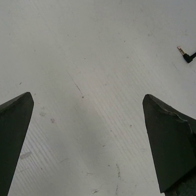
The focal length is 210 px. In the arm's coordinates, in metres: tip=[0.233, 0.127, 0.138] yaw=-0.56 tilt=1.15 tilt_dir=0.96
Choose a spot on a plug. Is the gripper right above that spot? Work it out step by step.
Plug: pixel (185, 56)
Spot straight below the gripper: (80, 113)
Error right in the image ≈ 0.147 m
Error up in the image ≈ 0.083 m
Image right, in the arm's axes = (cos(yaw), sin(yaw)) = (cos(-0.56), sin(-0.56)) = (0.847, -0.531)
Image up, in the arm's axes = (-sin(yaw), cos(yaw)) = (0.531, 0.847)
Move = error right × image right + error up × image up = 0.147 × (0.847, -0.531) + 0.083 × (0.531, 0.847) = (0.169, -0.008) m
Goal = tip + move = (0.233, 0.127) + (0.169, -0.008) = (0.402, 0.119) m
Length of the move = √(0.169² + (-0.008)²) = 0.169 m
Lined up (within 0.02 m)? 0.169 ≥ 0.02, so no
